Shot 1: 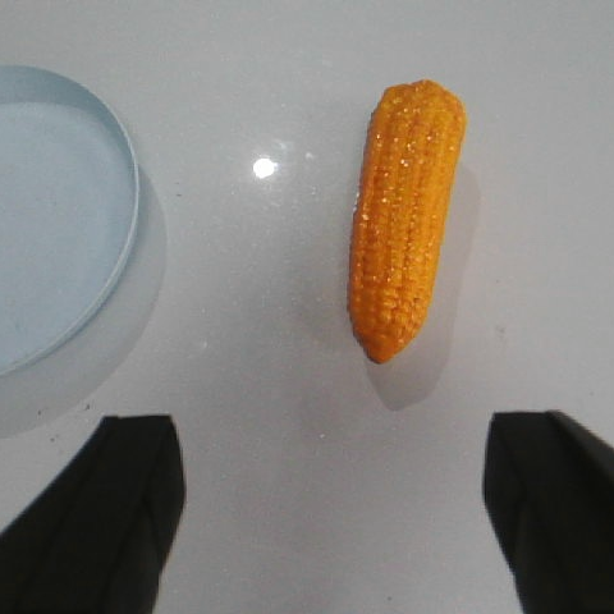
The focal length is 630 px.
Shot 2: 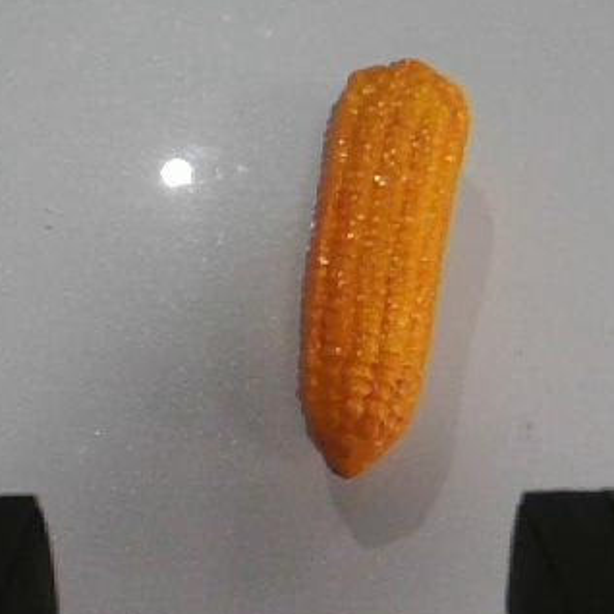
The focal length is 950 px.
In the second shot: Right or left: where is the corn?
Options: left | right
right
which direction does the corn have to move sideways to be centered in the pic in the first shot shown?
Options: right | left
left
